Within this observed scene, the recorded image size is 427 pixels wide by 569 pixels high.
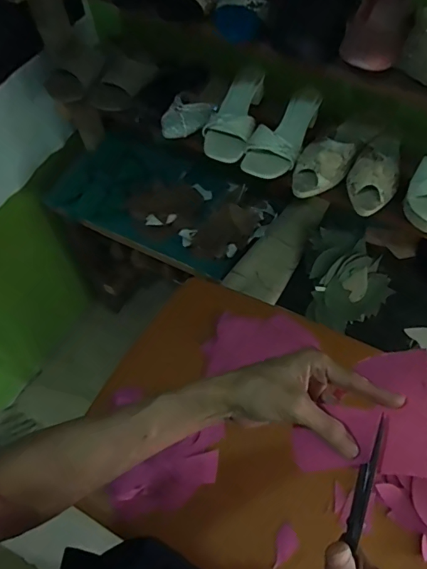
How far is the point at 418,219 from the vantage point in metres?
0.762

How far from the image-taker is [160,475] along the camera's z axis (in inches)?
28.11

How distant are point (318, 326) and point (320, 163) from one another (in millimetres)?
310

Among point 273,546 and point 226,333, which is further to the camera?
point 226,333

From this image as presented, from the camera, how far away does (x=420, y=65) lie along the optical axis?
1.948 ft

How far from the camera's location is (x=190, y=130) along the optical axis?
0.905 metres

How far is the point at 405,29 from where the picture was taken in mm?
660

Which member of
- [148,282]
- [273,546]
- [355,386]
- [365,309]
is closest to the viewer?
[355,386]

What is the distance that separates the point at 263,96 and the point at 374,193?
12.72 inches

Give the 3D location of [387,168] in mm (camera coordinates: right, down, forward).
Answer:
(302, -199, 783)

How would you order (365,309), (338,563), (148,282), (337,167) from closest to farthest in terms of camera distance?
(338,563)
(337,167)
(365,309)
(148,282)

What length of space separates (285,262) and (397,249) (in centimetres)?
28.8

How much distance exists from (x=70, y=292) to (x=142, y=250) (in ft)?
1.465

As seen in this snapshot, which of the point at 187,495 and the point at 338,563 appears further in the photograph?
the point at 187,495

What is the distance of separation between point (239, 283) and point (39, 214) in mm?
570

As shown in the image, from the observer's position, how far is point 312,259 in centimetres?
96.4

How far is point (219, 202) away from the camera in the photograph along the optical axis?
1126 millimetres

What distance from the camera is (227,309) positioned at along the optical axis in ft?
2.928

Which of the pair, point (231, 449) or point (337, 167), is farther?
point (337, 167)

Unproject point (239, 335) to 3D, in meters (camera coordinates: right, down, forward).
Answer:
(0.049, 0.097, 0.848)

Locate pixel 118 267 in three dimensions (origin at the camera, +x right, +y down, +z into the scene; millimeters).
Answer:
(-302, -51, 1508)

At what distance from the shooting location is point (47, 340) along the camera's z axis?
145.2 centimetres

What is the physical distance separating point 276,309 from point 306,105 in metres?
0.389
